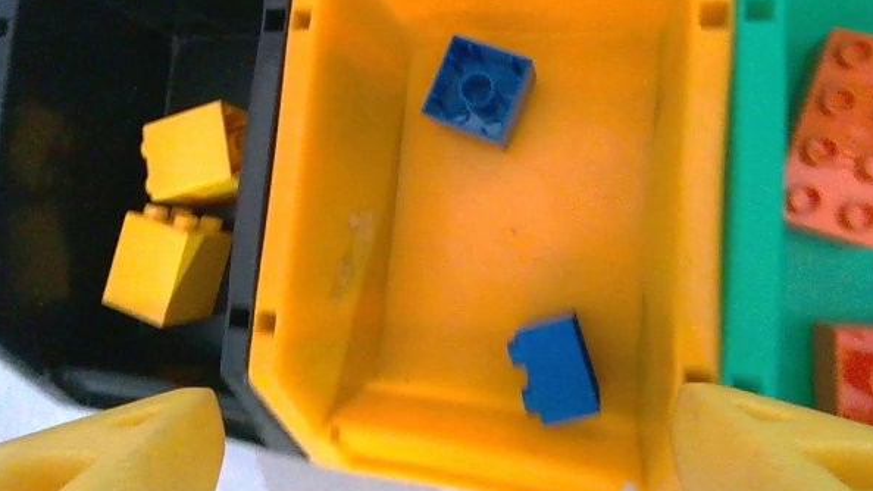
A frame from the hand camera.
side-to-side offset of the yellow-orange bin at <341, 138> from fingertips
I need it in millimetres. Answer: left 32 mm
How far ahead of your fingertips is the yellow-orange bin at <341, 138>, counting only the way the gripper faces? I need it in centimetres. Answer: ~10.8 cm
